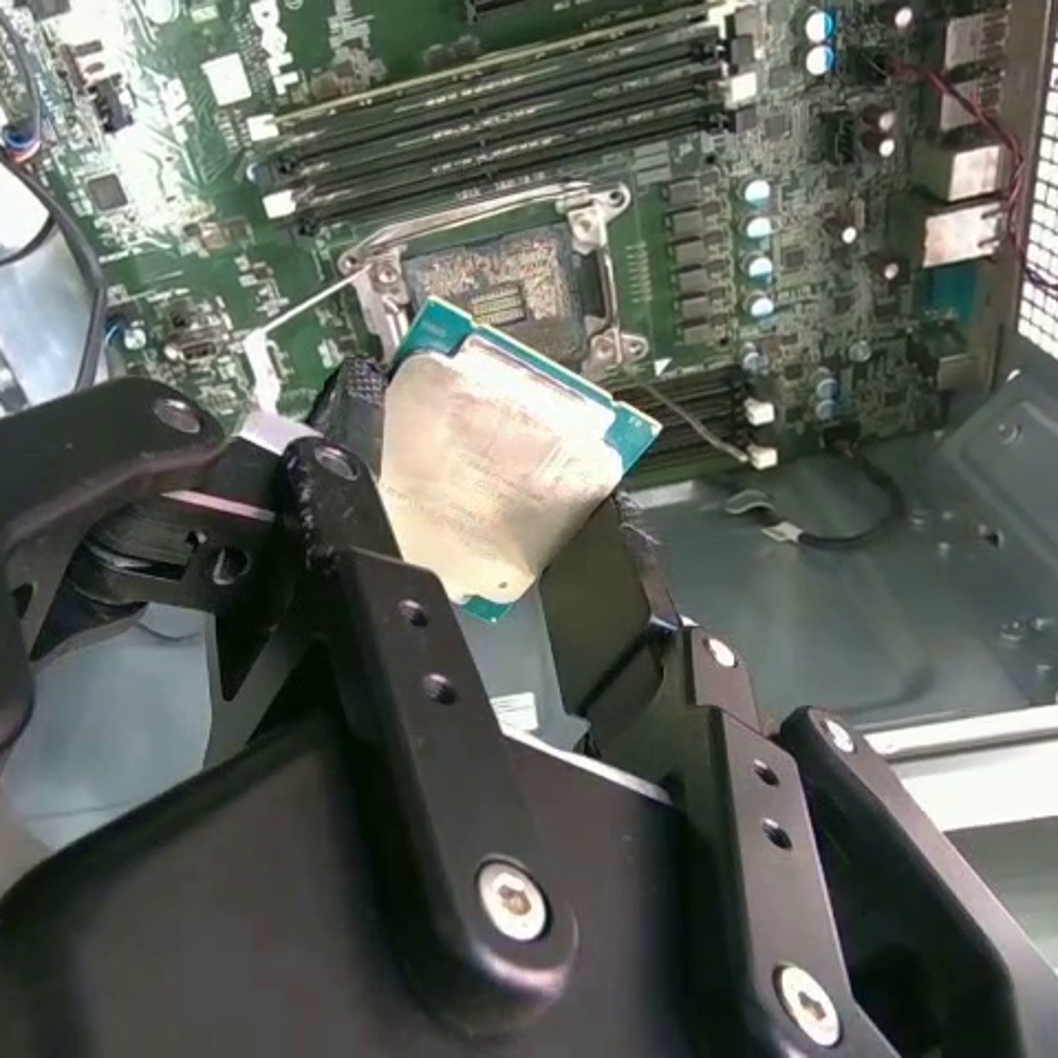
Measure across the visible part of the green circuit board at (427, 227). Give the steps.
Physical span: about 27.9 cm
Opposite edges: (89, 227), (893, 227)
Span in pixels = 893 - 89 = 804 px
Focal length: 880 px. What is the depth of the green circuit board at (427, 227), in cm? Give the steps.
Depth = focal length * physical span / span in pixels = 880 * 27.9 / 804 = 30.5 cm
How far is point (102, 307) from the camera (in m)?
0.301
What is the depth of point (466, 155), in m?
0.287
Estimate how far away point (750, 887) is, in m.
0.075
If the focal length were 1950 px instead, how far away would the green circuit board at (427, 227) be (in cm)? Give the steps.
Depth = focal length * physical span / span in pixels = 1950 * 27.9 / 804 = 67.7 cm
